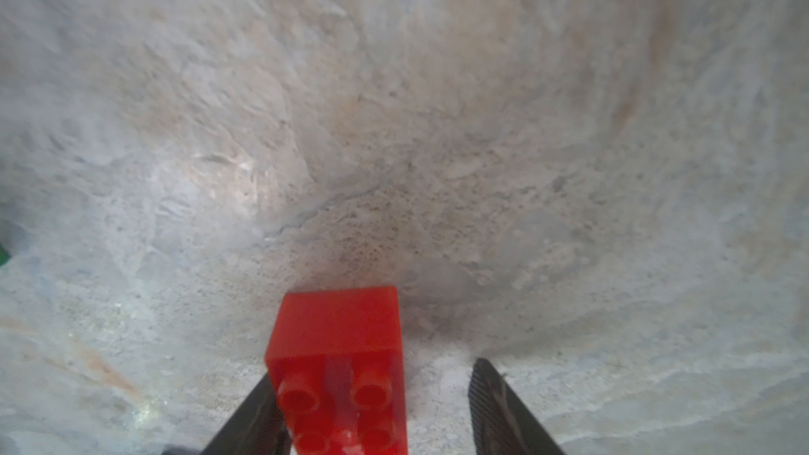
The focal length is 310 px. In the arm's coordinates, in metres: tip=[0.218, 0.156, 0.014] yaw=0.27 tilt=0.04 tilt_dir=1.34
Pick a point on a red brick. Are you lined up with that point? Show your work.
Red brick: pixel (339, 362)
Where the gripper would land: (383, 371)
Offset right in the image ≈ -0.011 m
Offset up in the image ≈ 0.022 m
Image right, in the arm's axes = (cos(yaw), sin(yaw)) = (cos(0.27), sin(0.27)) = (0.964, 0.267)
Image up, in the arm's axes = (-sin(yaw), cos(yaw)) = (-0.267, 0.964)
Move = offset right × image right + offset up × image up = -0.011 × (0.964, 0.267) + 0.022 × (-0.267, 0.964) = (-0.016, 0.018) m
Goal = tip + move = (0.218, 0.156) + (-0.016, 0.018) = (0.202, 0.174) m
Distance to move = √((-0.016)² + 0.018²) = 0.024 m
Lined up (within 0.02 m)? 0.024 ≥ 0.02, so no
